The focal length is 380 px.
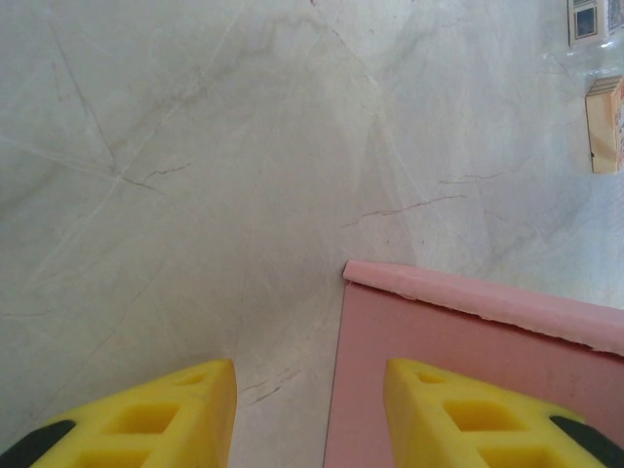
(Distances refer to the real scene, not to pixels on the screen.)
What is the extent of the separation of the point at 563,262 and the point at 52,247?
0.286 metres

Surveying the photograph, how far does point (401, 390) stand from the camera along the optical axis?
78 millimetres

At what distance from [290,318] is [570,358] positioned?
0.067 metres

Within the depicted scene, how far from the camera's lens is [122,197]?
0.079 m

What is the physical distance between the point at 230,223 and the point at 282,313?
1.20 inches

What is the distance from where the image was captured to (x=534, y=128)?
204mm

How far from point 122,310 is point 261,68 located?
0.217ft

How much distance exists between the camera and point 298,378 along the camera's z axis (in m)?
0.114

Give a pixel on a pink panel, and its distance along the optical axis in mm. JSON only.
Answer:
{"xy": [487, 361], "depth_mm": 81}

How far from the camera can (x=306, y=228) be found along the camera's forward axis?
0.111 metres

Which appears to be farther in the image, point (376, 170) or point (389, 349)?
point (376, 170)

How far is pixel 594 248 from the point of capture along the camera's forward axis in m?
0.297

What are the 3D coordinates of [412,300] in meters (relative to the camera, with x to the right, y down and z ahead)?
(0.027, 0.017, 0.098)

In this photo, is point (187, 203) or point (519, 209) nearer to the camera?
point (187, 203)

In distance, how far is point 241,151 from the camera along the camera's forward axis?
95 millimetres

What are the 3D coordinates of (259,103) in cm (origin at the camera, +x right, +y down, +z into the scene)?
(-1.2, -3.3, 9.7)

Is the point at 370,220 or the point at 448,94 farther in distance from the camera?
the point at 448,94

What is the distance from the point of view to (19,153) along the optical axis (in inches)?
2.65
